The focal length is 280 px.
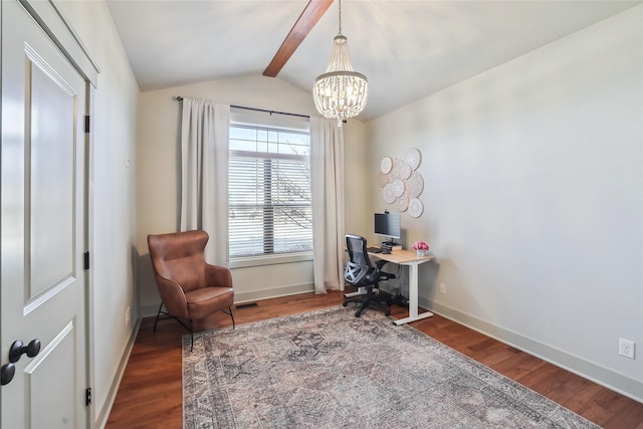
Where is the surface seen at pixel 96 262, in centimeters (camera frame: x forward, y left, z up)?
(169, 134, -29)

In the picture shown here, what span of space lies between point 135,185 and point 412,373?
3287 millimetres

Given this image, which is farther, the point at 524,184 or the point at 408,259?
the point at 408,259

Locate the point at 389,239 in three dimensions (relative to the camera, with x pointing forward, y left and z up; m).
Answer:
(4.13, -0.99, -0.37)

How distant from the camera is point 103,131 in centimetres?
186

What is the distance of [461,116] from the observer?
3.13 metres

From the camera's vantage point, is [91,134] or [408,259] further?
[408,259]

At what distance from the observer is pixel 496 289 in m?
2.83

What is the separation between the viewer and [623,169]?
1986 mm

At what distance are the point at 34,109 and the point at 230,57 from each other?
101 inches

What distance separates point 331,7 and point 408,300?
11.2 ft

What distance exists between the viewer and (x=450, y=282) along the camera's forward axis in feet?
10.8

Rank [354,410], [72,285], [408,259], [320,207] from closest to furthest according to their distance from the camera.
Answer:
[72,285] < [354,410] < [408,259] < [320,207]

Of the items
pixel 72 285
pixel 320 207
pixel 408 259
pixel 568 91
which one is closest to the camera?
pixel 72 285

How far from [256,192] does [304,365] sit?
94.2 inches

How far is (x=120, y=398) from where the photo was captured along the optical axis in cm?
196

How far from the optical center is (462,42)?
2572mm

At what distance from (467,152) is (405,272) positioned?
71.0 inches

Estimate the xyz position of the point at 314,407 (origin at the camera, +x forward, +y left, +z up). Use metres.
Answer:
(1.88, 0.04, -1.28)

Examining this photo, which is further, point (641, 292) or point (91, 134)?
point (641, 292)

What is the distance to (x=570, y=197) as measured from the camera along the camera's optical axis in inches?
89.2

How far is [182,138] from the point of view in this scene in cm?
343

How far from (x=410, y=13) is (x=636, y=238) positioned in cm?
238
